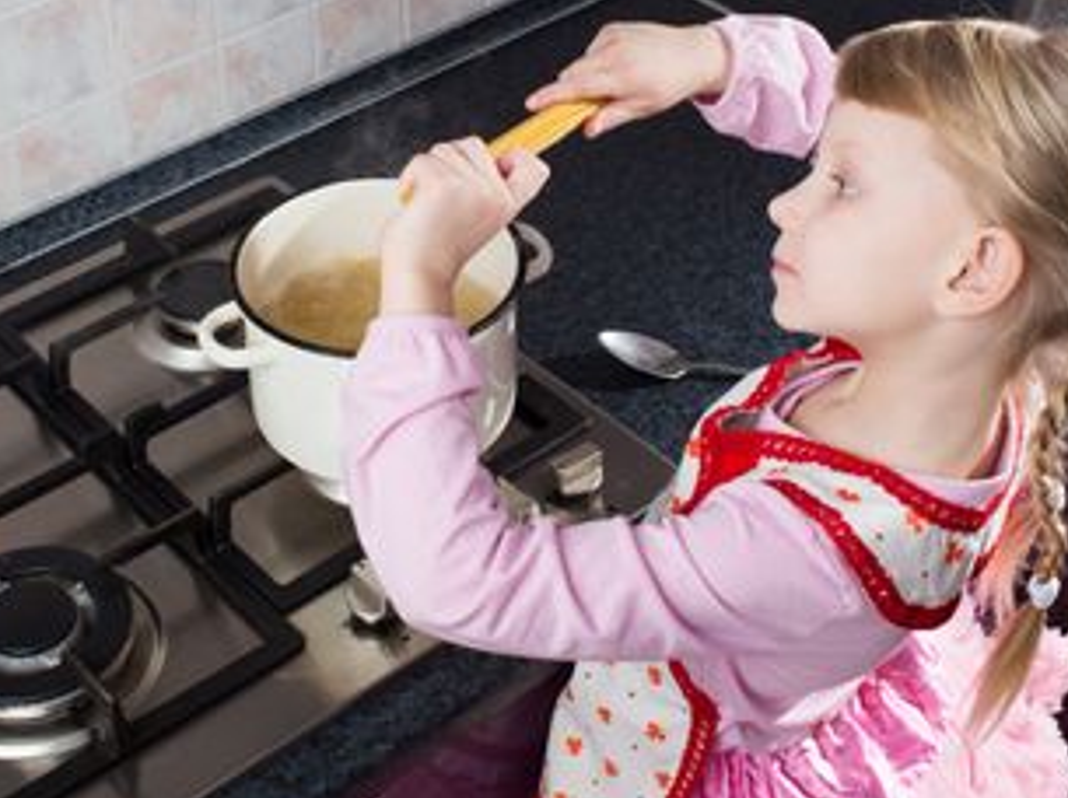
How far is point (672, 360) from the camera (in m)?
1.398
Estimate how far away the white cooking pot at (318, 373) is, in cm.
124.0
